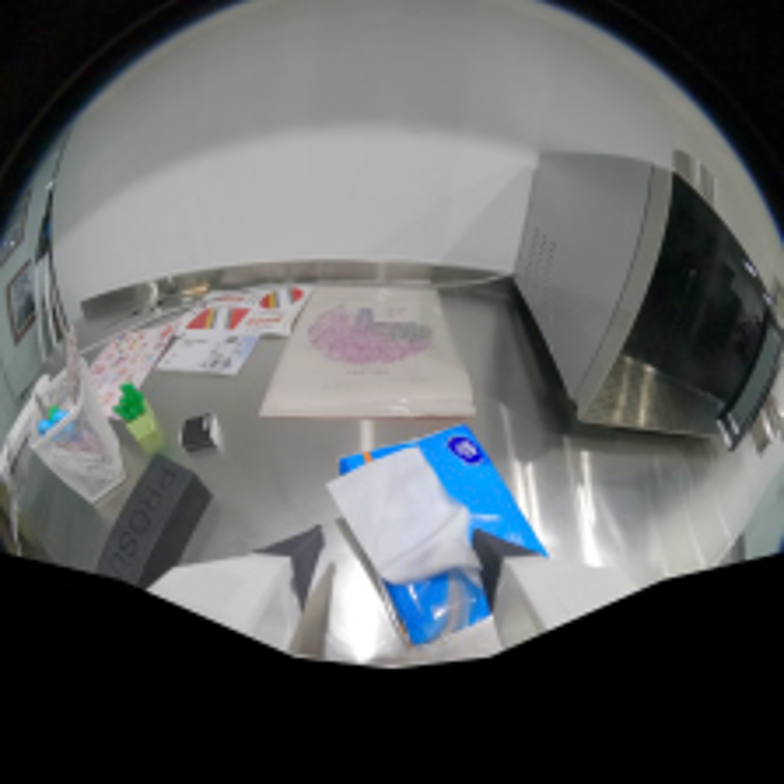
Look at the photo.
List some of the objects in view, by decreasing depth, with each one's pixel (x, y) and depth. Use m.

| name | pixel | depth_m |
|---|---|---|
| clear plastic bag | [351, 351] | 0.368 |
| small black box | [197, 432] | 0.254 |
| green container | [145, 428] | 0.250 |
| white tissue | [397, 509] | 0.175 |
| blue tissue pack | [435, 607] | 0.128 |

